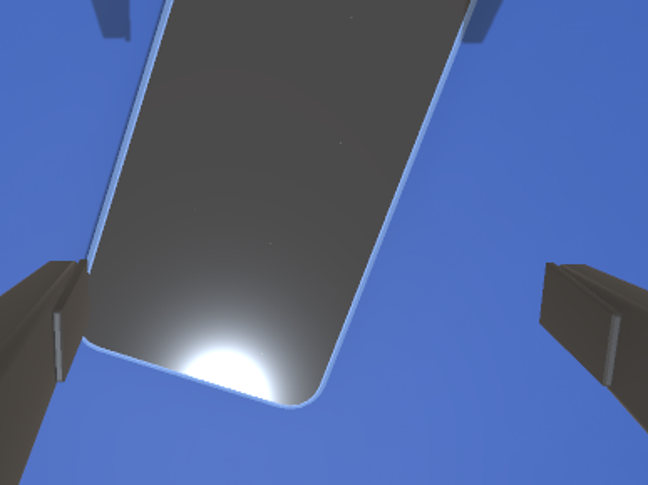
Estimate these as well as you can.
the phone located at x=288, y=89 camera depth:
8.9 inches
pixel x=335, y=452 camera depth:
10.4 inches
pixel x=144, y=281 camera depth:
9.3 inches
